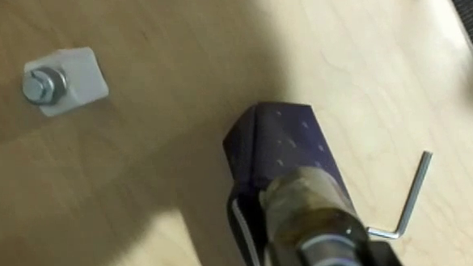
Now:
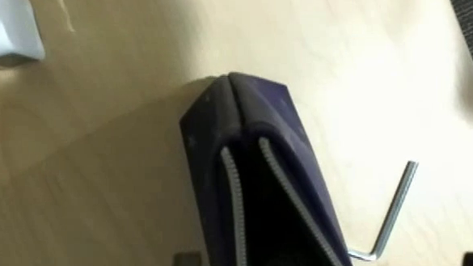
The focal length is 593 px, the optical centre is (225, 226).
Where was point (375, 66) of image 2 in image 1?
[388, 73]
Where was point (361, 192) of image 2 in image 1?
[384, 180]
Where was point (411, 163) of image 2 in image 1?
[426, 153]
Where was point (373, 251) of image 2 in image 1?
[396, 229]
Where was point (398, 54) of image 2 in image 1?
[408, 60]
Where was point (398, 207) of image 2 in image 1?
[416, 192]
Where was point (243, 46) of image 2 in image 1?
[272, 66]
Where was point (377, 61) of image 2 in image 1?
[390, 68]
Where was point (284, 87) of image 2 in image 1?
[307, 106]
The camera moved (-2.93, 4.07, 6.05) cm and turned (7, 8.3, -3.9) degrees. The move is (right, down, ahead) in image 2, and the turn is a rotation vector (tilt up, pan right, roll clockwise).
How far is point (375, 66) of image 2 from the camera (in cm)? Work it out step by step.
Match in image 1: (388, 73)
Lens distortion: small
With the camera's turn undone = (388, 73) rotated by (-7, -8.3, 3.9) degrees = (303, 160)
Disparity in y = 160 - 66 = 94 px
Pixels from centre = 160 - 226 = -66 px
Depth = (focal length * move down - pixels from centre * move ahead) / disparity = (593 * 4.07 - (-66) * 6.05) / 94 = (2413.51 - (-399.3)) / 94 = 2812.81 / 94 = 29.9 cm
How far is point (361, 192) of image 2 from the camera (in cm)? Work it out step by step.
Match in image 1: (384, 180)
Lens distortion: small
With the camera's turn undone = (384, 180) rotated by (-7, -8.3, 3.9) degrees = (295, 261)
Disparity in y = 261 - 192 = 69 px
Pixels from centre = 261 - 226 = 35 px
Depth = (focal length * move down - pixels from centre * move ahead) / disparity = (593 * 4.07 - 35 * 6.05) / 69 = (2413.51 - 211.75) / 69 = 2201.76 / 69 = 31.9 cm
